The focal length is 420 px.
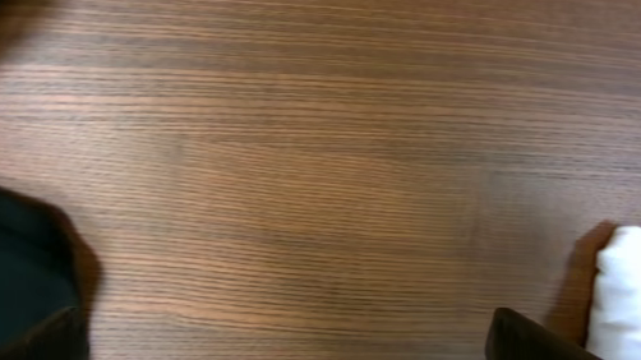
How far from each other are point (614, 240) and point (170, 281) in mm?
245

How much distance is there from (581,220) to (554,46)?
9.8 cm

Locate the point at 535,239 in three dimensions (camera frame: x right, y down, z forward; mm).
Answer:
(121, 34, 242)

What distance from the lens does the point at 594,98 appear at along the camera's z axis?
9.36 inches

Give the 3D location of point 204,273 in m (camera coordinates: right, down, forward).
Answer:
(-0.061, 0.049, 0.215)

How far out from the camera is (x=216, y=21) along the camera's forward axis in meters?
0.20

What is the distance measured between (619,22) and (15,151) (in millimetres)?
323

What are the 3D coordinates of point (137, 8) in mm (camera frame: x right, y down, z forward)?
(-89, -84, 195)

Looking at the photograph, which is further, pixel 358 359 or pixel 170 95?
pixel 358 359

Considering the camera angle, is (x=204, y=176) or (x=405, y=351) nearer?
(x=204, y=176)

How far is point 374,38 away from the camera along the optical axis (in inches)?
8.46

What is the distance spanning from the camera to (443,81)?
0.22 metres

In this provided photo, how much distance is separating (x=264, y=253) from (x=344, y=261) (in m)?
0.04

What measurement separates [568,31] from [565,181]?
8.2 centimetres

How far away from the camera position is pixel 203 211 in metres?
0.21

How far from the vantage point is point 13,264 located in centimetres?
17.6

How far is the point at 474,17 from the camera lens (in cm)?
22.2

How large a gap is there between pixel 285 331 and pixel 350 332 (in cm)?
3.6

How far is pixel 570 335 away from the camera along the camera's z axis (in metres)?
0.25

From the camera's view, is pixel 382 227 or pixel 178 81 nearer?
pixel 178 81

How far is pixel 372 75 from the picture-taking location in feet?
0.71
